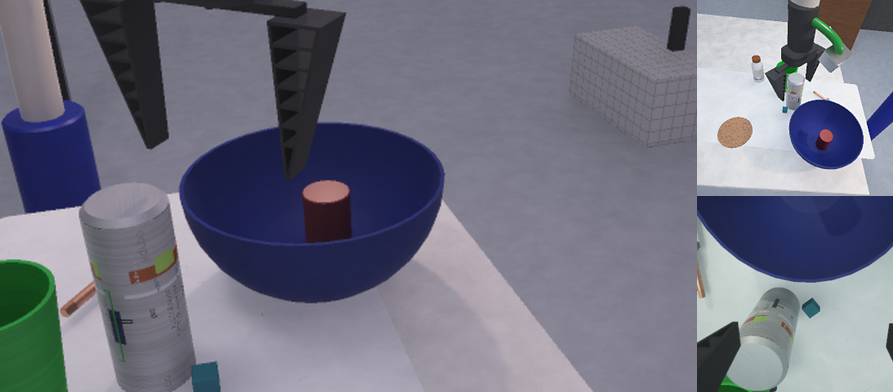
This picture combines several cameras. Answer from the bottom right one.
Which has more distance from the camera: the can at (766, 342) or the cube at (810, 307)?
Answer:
the cube
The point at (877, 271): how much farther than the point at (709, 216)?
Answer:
approx. 7 centimeters
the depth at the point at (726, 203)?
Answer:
approx. 23 centimeters
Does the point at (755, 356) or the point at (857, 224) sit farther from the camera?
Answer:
the point at (857, 224)
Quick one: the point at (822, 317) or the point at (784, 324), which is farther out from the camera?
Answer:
the point at (822, 317)
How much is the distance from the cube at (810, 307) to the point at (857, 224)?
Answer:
approx. 11 centimeters
